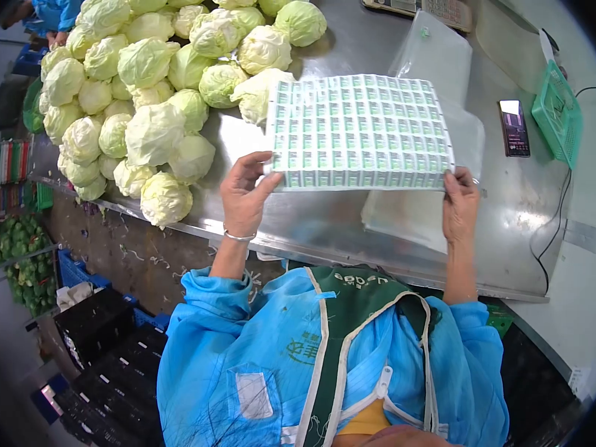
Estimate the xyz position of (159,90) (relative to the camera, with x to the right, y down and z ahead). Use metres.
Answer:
(-0.330, -0.322, 0.410)

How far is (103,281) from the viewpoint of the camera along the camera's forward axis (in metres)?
1.46

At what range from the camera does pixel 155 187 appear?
0.45 metres

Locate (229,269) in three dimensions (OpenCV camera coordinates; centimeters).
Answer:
(-10.3, 6.9, 32.8)

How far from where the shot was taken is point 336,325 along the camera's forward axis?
0.24 meters

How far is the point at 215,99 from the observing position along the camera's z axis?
41.7cm

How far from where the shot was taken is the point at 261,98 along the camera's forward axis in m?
0.38

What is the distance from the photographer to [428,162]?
0.28m

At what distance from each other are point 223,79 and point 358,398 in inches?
21.68

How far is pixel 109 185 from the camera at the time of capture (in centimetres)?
61.0

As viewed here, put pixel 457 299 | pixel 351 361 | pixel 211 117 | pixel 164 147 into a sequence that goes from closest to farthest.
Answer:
pixel 351 361 → pixel 457 299 → pixel 164 147 → pixel 211 117

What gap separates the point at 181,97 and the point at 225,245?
36.3 cm

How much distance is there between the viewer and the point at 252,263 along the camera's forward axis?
4.676 feet

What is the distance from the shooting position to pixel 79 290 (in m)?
1.20

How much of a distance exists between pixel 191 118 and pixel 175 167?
0.12 m

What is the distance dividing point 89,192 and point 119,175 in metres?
0.22

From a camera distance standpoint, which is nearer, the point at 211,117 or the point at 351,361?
the point at 351,361

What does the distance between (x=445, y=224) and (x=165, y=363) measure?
428 mm

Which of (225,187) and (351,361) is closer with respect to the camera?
(351,361)

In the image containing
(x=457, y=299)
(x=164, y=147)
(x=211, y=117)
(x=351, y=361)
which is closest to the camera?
(x=351, y=361)

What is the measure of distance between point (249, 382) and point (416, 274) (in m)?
0.47

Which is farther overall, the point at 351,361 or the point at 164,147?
the point at 164,147

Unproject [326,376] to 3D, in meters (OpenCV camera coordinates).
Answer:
(0.027, 0.140, 0.176)
